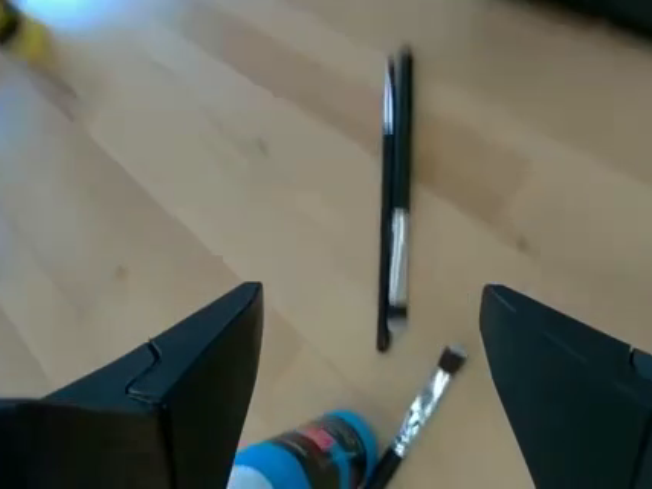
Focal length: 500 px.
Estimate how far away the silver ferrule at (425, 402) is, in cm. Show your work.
Real size ≈ 4.1 cm
Opposite edges: (394, 451), (445, 373)
Apparent size = √((445 − 394)² + (451 − 373)²) = 93 px
Depth = focal length × real size / apparent size = 500 × 4.1 / 93 = 22.0 cm
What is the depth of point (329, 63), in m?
0.26
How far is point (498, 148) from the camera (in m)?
0.22
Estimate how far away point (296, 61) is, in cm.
27.3
